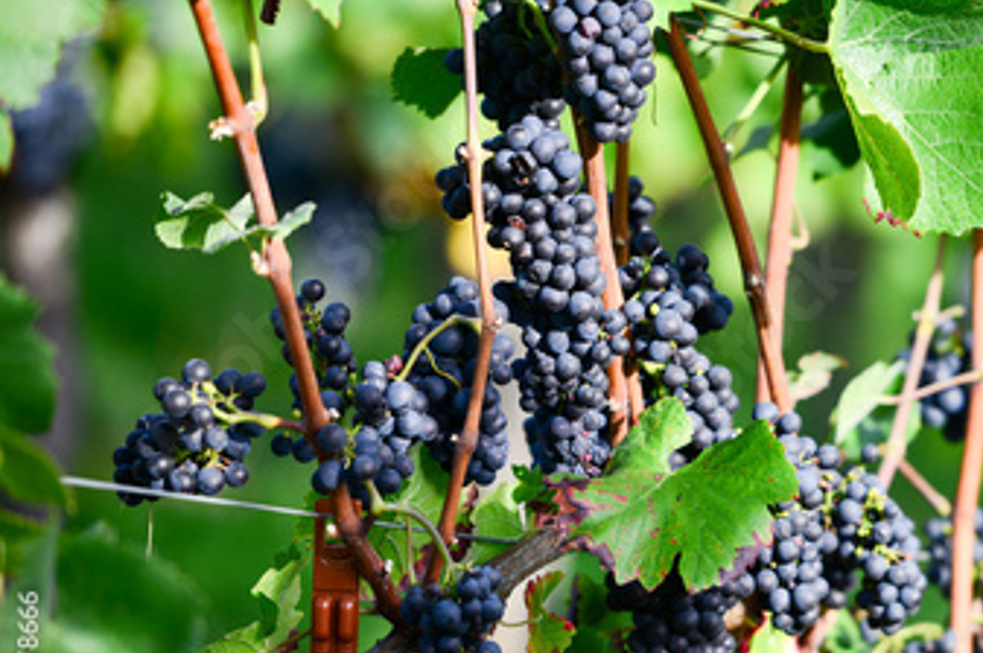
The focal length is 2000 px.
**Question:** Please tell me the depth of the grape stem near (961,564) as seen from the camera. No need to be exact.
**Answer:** 110 centimetres.

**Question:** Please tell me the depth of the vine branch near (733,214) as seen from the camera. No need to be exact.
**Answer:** 95 centimetres.

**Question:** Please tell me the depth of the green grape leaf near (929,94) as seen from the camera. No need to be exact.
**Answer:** 94 centimetres.

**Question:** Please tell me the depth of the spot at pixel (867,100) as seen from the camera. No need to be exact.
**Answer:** 92 centimetres.

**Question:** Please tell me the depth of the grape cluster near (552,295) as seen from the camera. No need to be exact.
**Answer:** 87 centimetres.

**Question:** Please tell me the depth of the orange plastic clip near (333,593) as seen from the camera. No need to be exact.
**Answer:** 88 centimetres.

